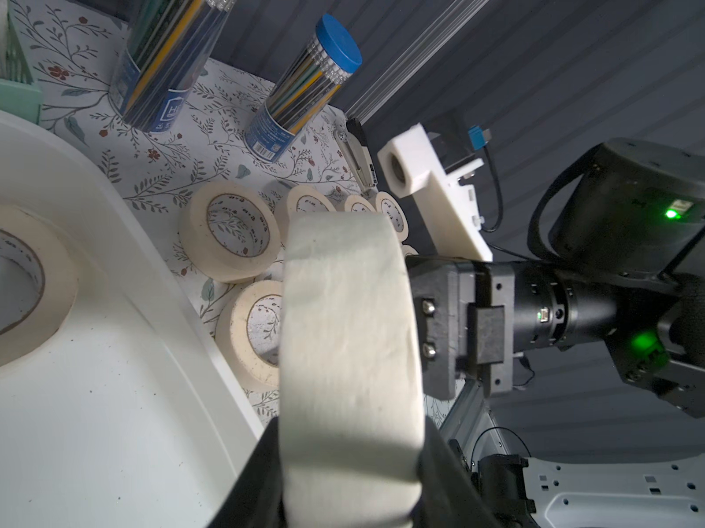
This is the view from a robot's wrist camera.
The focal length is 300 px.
distance from camera to pixel (205, 375): 9 inches
pixel (268, 497) / pixel (354, 286) distance: 2 inches
pixel (354, 286) depth estimate: 3 inches
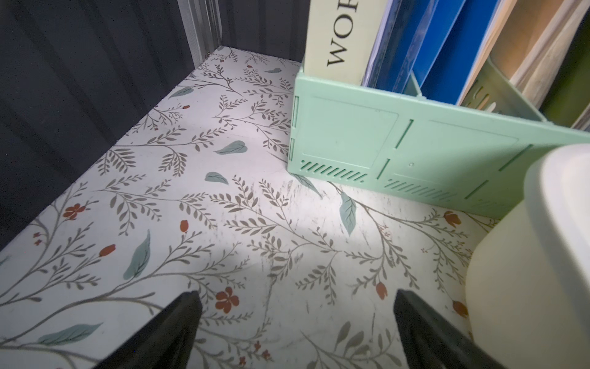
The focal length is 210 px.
distance from camera to pixel (382, 338): 5 inches
pixel (433, 339) / pixel (194, 193) distance: 7 inches
pixel (196, 56) depth estimate: 14 inches
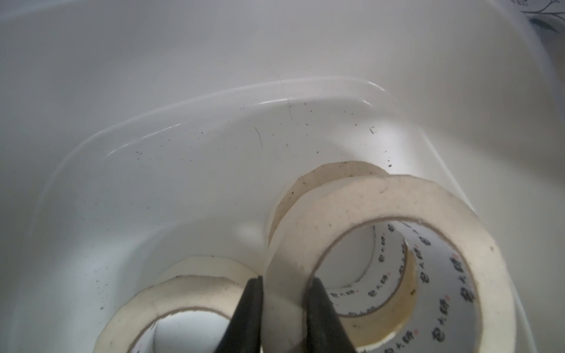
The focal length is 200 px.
distance from camera to pixel (314, 148): 7 inches
pixel (140, 118) / pixel (207, 208) distance: 3 inches
pixel (185, 158) depth estimate: 6 inches
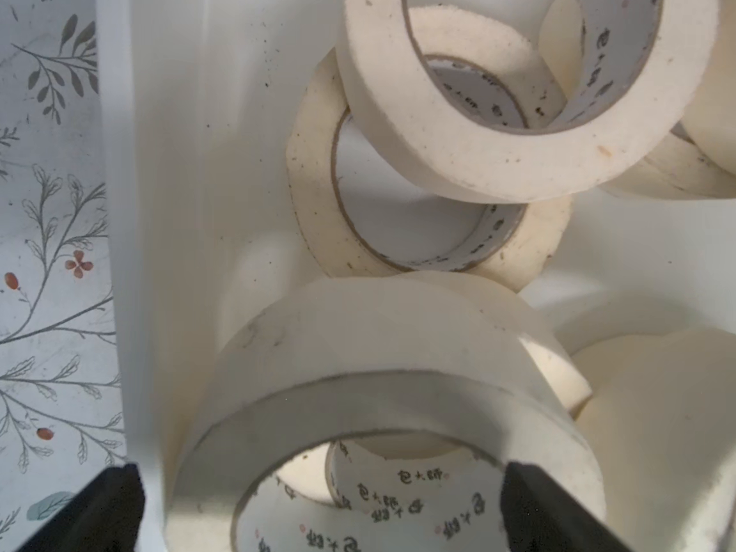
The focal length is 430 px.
distance from camera to pixel (327, 393): 4 inches
pixel (25, 148) / pixel (534, 414) distance: 9 inches
pixel (159, 413) depth estimate: 5 inches
